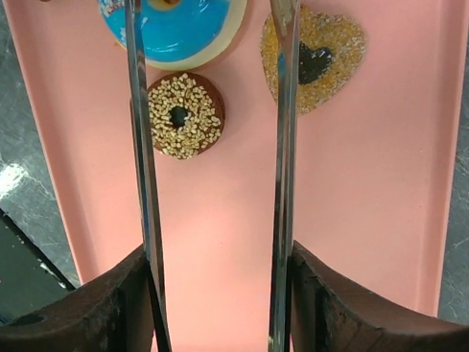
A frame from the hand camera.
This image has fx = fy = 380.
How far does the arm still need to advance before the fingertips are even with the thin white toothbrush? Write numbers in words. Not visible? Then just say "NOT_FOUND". NOT_FOUND
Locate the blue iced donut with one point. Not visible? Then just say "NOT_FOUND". <172, 14>
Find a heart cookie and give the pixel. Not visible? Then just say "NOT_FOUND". <316, 58>
